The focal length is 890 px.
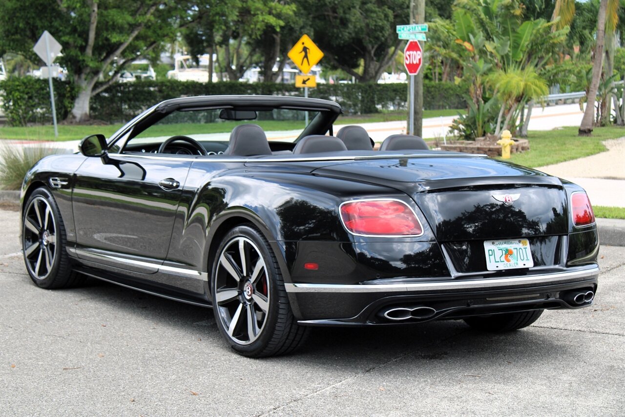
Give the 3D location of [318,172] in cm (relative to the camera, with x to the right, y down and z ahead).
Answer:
(3, -19, 480)

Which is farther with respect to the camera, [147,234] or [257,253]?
[147,234]

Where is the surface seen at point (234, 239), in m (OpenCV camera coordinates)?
(-0.43, 0.17, 4.88)

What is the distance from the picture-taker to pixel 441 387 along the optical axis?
429cm

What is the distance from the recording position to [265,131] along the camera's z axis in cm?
612

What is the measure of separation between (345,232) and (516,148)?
17.2 metres

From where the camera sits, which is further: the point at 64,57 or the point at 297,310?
the point at 64,57

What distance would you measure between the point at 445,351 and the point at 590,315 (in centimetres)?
147

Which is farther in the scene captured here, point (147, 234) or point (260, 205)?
point (147, 234)

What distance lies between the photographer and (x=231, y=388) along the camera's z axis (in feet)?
14.1

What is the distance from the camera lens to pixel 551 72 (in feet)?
74.4

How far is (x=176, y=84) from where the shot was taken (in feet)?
131

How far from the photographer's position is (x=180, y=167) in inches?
216

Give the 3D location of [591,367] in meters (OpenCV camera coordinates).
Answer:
(1.47, 0.84, 4.65)

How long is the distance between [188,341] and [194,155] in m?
1.19

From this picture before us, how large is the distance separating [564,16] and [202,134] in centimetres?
2387

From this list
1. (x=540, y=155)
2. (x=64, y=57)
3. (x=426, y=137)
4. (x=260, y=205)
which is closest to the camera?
(x=260, y=205)

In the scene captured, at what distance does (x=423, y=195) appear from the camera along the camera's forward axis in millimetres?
4426

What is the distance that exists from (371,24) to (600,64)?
60.1ft

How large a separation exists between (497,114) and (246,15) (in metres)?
17.7

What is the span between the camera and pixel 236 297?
4.91 m

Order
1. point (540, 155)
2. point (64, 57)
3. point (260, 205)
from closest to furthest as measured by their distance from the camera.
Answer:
point (260, 205) → point (540, 155) → point (64, 57)

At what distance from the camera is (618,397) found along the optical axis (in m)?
4.13
